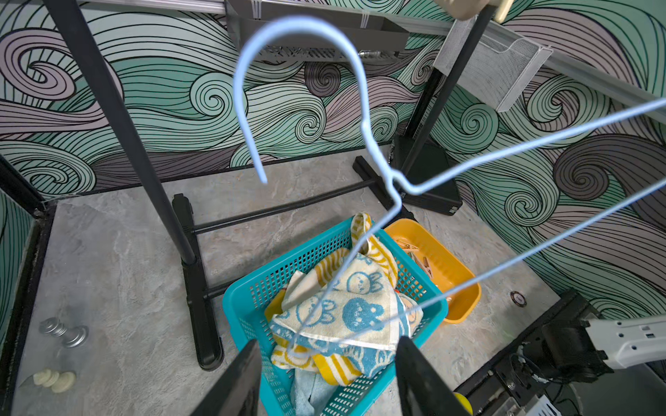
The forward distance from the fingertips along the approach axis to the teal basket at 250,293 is 259 millimetres.
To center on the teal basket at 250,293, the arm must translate left.
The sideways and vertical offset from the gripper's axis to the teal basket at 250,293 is 143 millimetres left and 232 millimetres down.
